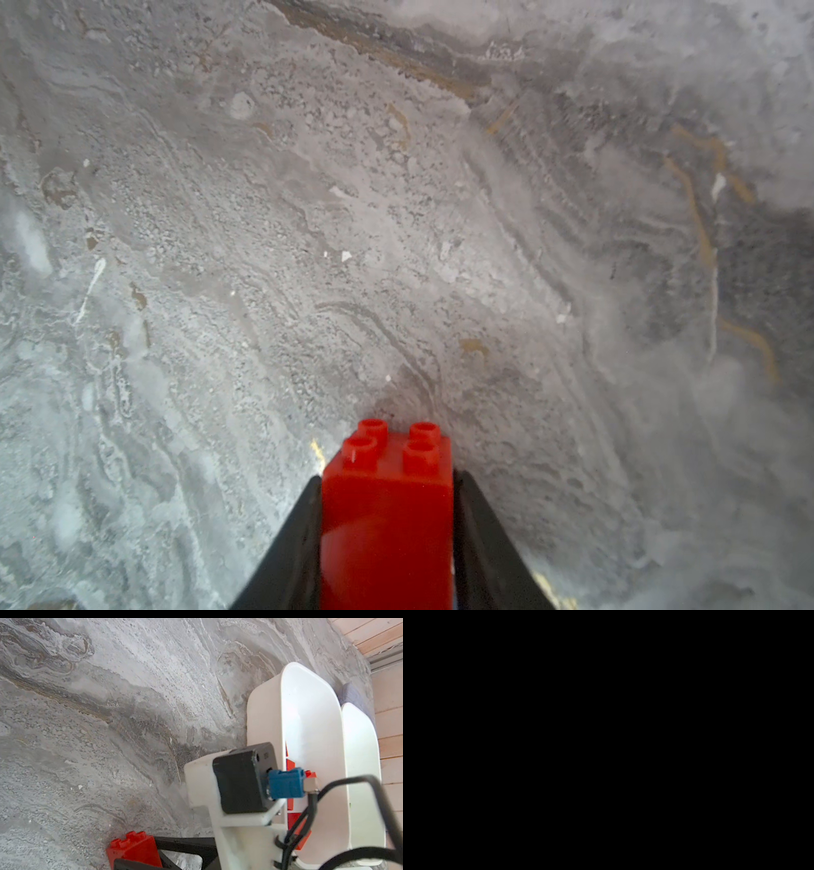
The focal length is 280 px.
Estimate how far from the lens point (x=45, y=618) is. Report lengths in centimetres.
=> 23.5 cm
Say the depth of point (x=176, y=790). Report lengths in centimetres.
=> 29.4 cm
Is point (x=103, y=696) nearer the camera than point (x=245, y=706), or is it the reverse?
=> point (x=103, y=696)
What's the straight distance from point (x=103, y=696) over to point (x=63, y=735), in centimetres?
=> 5.4 cm
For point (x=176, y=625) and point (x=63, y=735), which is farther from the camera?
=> point (x=176, y=625)
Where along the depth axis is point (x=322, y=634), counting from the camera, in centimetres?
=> 64.6 cm
